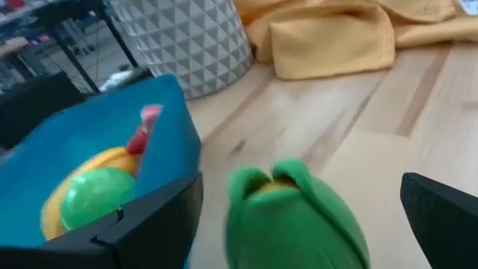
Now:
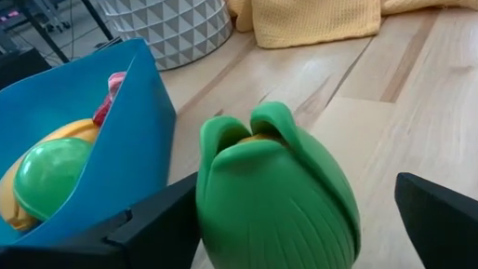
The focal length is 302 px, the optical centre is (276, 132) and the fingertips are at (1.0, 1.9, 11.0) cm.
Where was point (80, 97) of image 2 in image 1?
[114, 126]
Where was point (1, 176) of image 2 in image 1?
[45, 199]
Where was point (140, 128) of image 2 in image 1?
[172, 159]
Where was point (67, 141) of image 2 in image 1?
[107, 172]
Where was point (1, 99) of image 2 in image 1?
[46, 129]
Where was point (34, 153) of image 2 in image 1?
[78, 181]
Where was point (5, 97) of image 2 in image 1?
[49, 127]
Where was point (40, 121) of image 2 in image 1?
[78, 148]
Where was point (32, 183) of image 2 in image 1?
[76, 210]
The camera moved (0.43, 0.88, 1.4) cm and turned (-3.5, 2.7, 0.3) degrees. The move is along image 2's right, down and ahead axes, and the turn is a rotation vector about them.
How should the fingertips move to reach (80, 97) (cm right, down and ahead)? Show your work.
In image 1: (114, 126)
Lens distortion: small
Corrected for the turn = (114, 126) rotated by (3.5, -2.7, -0.3) degrees = (95, 108)
Parallax in x = 95 − 80 = 15 px
Pixels from centre = 95 − 276 = -181 px
Depth = (focal length × move right − pixels from centre × move ahead) ÷ parallax = (302 × 0.43 − (-181) × 1.4) ÷ 15 = (129.86 − (-253.4)) ÷ 15 = 383.26 ÷ 15 = 25.6 cm
Right of the camera ≈ -16.8 cm
Down from the camera ≈ -3.0 cm
From the fingertips = (right, down, depth) − fingertips = (-16.8, -3.0, 25.6) − (1.0, 1.9, 11.0) = (-17.8, -4.9, 14.6) cm
Between the fingers? no
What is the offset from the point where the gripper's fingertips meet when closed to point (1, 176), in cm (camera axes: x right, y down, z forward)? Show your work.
In image 1: (45, 199)
Lens distortion: small
Corrected for the turn = (45, 199) rotated by (3.5, -2.7, -0.3) degrees = (25, 183)
Parallax in x = 25 − 1 = 24 px
Pixels from centre = 25 − 276 = -251 px
Depth = (focal length × move right − pixels from centre × move ahead) ÷ parallax = (302 × 0.43 − (-251) × 1.4) ÷ 24 = (129.86 − (-351.4)) ÷ 24 = 481.26 ÷ 24 = 20.1 cm
Right of the camera ≈ -18.5 cm
Down from the camera ≈ 3.0 cm
From the fingertips = (right, down, depth) − fingertips = (-18.5, 3.0, 20.1) − (1.0, 1.9, 11.0) = (-19.5, 1.1, 9.1) cm
Between the fingers? no
